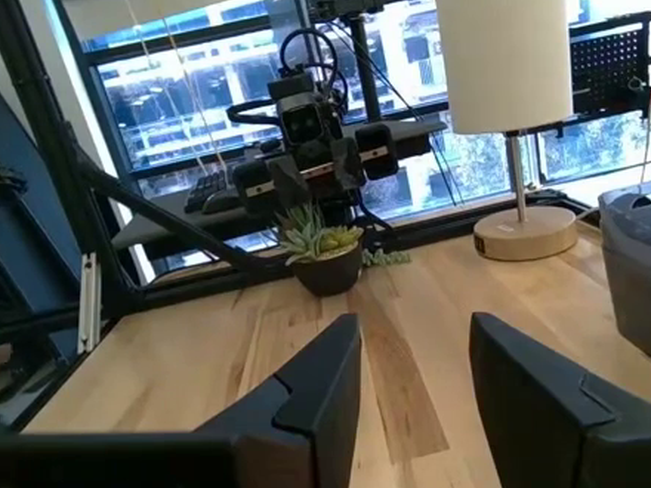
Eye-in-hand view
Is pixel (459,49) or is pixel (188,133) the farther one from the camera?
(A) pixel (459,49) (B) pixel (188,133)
B
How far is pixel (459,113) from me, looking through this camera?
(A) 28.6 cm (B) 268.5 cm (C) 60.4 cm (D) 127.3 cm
C
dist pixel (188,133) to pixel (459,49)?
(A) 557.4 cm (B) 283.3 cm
B
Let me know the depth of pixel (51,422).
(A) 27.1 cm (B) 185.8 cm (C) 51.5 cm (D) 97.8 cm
C
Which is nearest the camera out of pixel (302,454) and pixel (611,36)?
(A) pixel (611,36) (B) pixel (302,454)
B
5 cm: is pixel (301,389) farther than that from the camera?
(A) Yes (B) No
A
